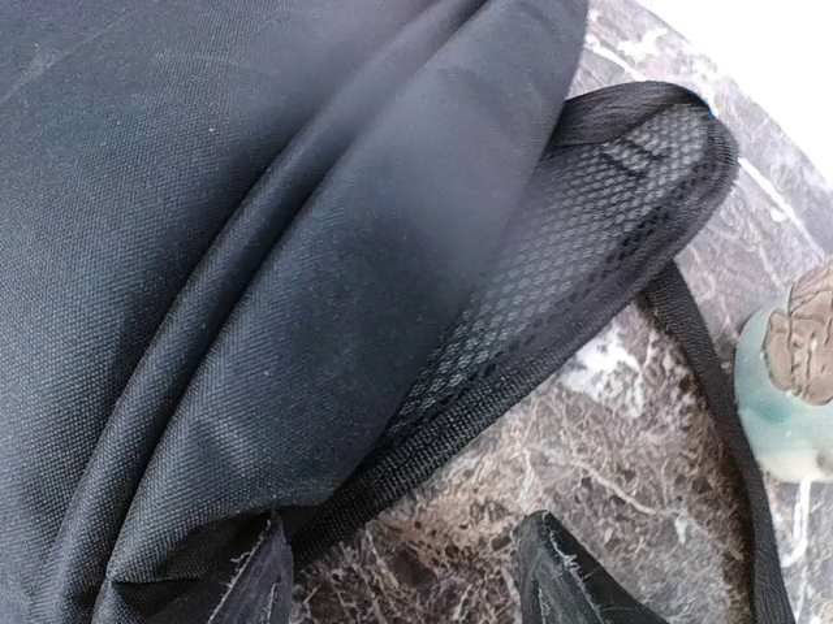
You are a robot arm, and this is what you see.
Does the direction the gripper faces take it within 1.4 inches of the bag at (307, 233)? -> No
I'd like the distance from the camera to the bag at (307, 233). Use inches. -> 3.7 inches
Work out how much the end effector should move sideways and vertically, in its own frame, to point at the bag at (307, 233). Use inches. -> Left by 0.9 inches, up by 2.4 inches
